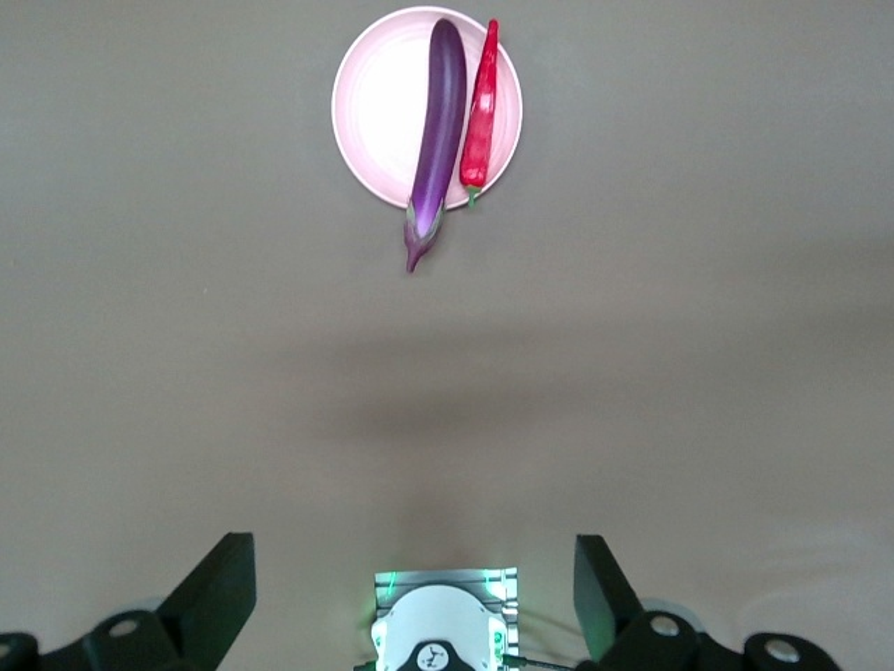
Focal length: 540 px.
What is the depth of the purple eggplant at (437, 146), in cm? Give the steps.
True span ≈ 3.7 cm
Endpoints: (421, 145), (457, 149)
Span in pixels = √((457 - 421)² + (149 - 145)²) = 36 px
Distance from the camera = focal length · true span / span in pixels = 540 · 3.7 / 36 = 55.5 cm
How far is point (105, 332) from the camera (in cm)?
64.8
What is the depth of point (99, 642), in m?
0.099
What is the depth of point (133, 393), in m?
0.670
